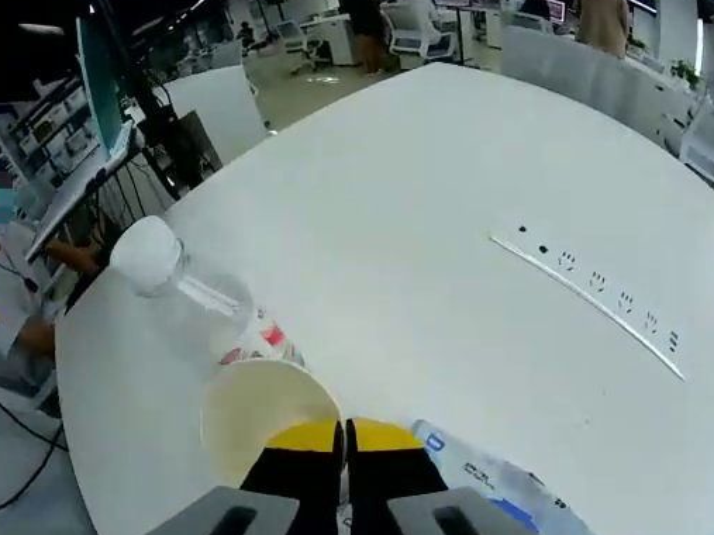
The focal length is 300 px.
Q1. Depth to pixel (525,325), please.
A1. 227 mm

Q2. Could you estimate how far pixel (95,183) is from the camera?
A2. 299 mm

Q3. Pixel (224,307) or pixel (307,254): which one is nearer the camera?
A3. pixel (224,307)

